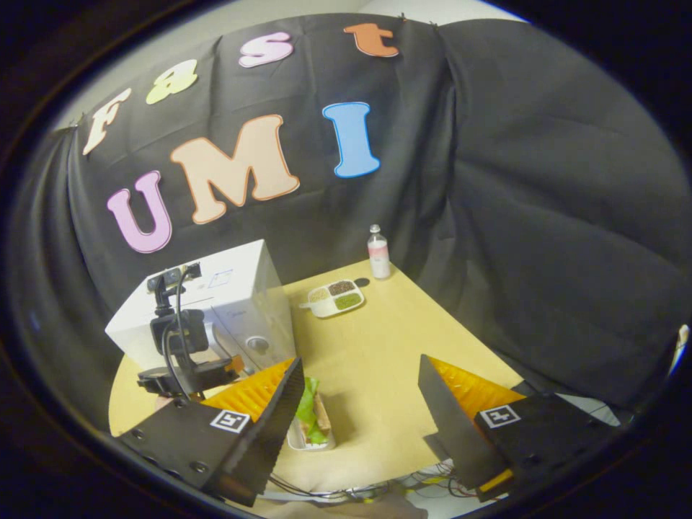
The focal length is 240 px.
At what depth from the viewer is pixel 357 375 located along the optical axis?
40.9 cm

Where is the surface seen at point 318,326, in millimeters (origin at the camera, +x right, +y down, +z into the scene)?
(-73, 197, 576)

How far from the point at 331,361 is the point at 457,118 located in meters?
0.939

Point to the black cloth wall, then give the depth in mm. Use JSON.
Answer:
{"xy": [546, 216], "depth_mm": 440}

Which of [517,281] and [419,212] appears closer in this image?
[517,281]

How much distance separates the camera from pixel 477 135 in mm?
565

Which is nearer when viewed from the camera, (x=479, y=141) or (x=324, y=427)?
(x=324, y=427)

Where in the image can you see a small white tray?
[300, 441]

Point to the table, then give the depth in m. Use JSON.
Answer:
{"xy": [373, 361], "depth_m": 0.435}

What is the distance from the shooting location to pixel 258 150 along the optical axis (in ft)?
1.896

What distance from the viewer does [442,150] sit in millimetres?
692

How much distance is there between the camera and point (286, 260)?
0.778 meters

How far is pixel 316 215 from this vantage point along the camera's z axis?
73.5 centimetres

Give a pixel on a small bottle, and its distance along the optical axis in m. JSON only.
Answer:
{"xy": [378, 252], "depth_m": 0.668}

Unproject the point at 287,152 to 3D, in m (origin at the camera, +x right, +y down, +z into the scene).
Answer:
(-0.178, -0.362, 0.608)

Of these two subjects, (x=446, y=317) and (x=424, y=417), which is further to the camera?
(x=446, y=317)

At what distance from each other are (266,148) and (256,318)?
0.540 m

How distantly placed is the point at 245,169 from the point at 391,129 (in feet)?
1.585

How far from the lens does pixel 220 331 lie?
0.347m

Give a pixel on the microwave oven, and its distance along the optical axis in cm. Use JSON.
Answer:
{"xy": [228, 296], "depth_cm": 33.8}

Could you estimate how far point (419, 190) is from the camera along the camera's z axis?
30.81 inches

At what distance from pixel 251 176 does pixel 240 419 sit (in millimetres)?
697
